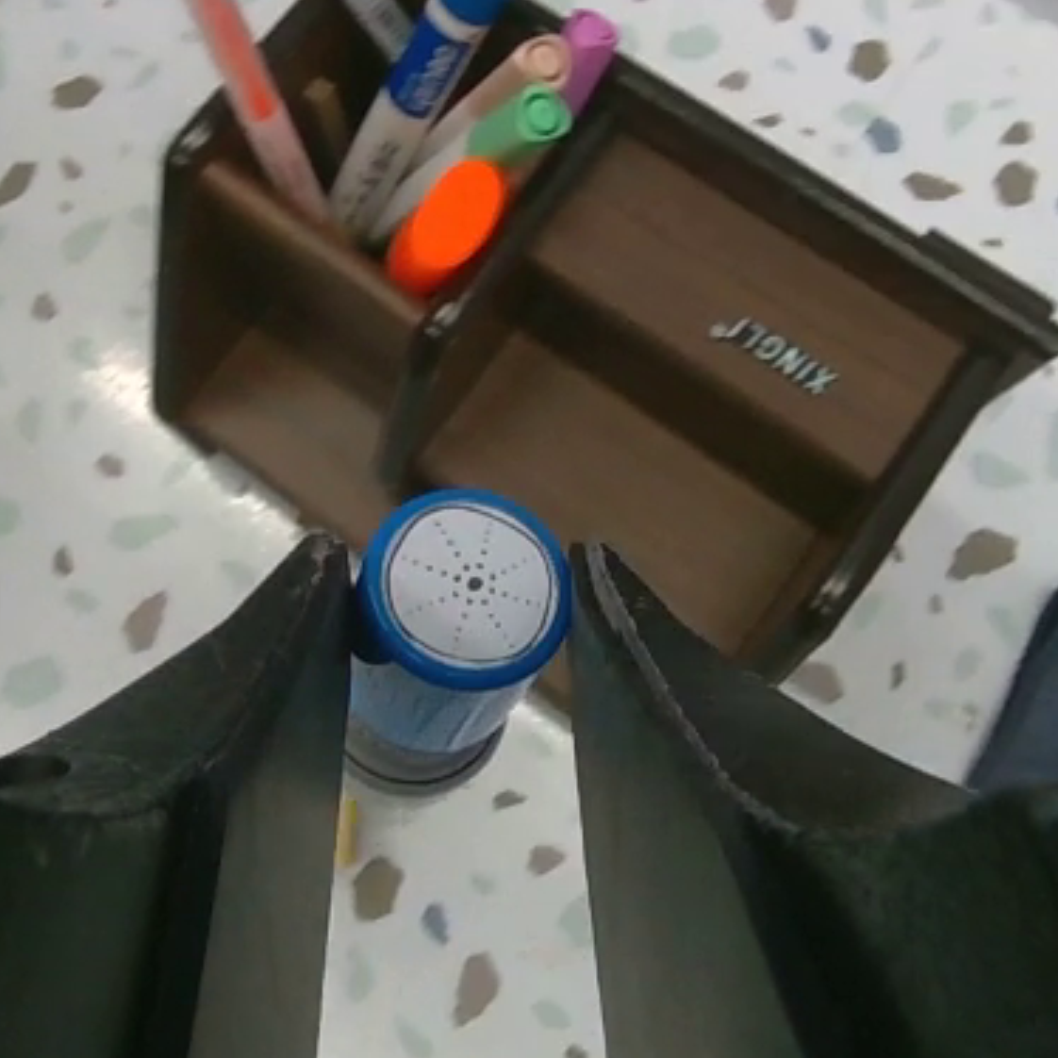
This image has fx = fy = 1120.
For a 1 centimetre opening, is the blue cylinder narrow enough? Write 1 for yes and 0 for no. 0
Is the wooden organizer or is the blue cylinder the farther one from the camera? The wooden organizer
